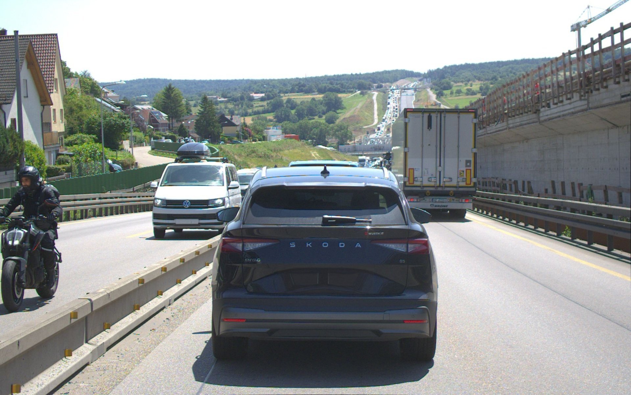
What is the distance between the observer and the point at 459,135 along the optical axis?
39631 millimetres

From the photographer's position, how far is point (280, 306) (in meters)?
8.20

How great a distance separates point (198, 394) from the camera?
7.96 m

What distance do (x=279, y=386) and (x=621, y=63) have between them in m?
27.9

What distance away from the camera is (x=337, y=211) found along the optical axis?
326 inches

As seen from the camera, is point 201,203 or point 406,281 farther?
point 201,203

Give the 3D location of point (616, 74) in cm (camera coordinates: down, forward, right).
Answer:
(-372, 3557, 956)

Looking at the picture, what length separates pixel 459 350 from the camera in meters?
10.1

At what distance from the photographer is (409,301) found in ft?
27.0

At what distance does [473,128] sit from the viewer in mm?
39598

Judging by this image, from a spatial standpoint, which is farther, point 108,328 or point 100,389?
point 108,328

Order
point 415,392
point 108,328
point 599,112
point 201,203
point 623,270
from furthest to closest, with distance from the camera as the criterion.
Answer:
point 599,112 > point 201,203 > point 623,270 > point 108,328 > point 415,392

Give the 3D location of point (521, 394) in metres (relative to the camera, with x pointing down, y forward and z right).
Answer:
(1.41, 7.98, 1.47)

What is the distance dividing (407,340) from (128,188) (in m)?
49.0

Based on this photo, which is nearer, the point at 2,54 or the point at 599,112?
the point at 599,112

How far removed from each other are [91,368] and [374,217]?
251 cm

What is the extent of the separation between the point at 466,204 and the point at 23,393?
3347 cm

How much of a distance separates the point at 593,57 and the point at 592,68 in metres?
0.37

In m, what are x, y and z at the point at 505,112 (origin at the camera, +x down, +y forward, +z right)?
(-4.47, 62.77, 10.71)

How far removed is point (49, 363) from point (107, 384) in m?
0.63

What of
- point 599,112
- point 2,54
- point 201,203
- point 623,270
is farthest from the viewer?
point 2,54

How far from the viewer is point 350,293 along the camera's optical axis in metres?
8.19

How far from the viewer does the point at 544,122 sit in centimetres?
4966
